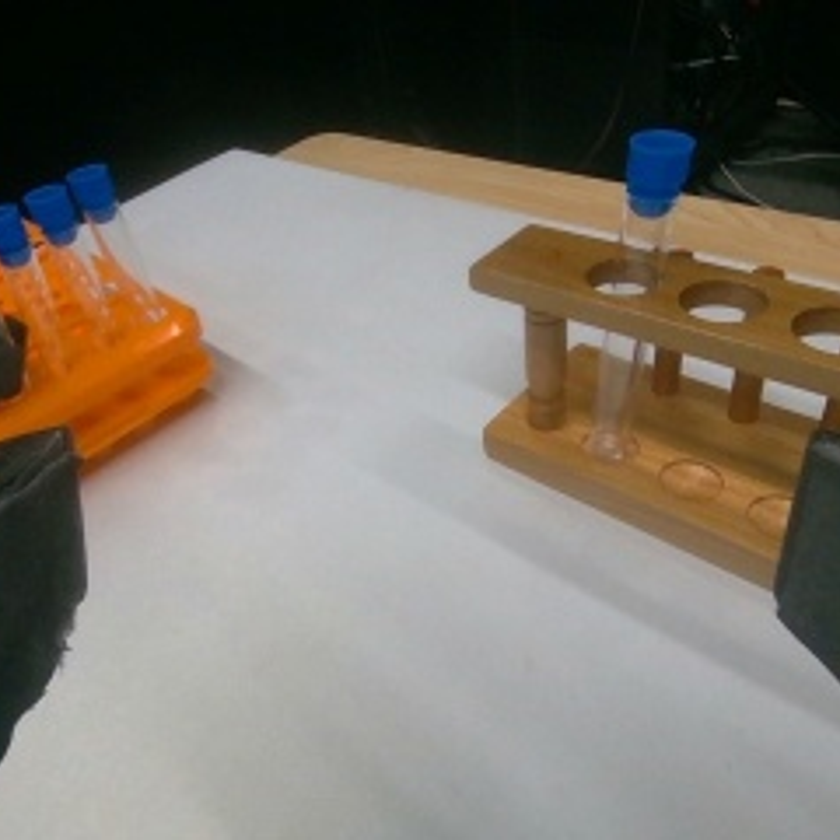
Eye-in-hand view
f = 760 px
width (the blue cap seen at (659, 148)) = 0.015 meters.
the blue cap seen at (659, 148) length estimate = 0.021 meters.
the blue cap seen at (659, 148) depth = 0.199 meters.
